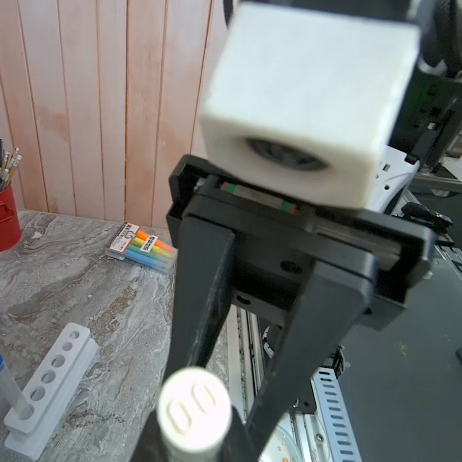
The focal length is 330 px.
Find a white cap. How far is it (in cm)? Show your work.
Position in the image: (193, 409)
Edge pixels: (157, 411), (231, 411)
Span in the image = 231 - 157 = 74 px
Real span ~ 1.5 cm
Distance from the camera = focal length * real span / span in the image = 330 * 1.5 / 74 = 6.7 cm
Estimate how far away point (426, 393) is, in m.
0.53
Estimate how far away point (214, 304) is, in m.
0.12
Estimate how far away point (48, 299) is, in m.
0.56
